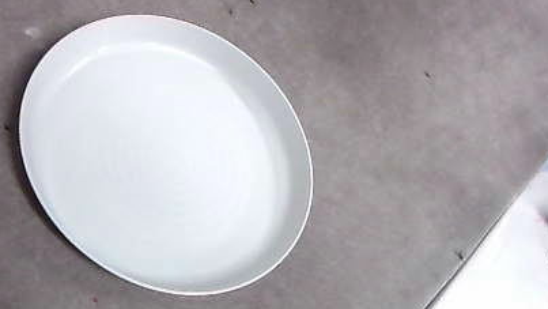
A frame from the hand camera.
Quick check: width of the plate (inches)?

7.4 inches.

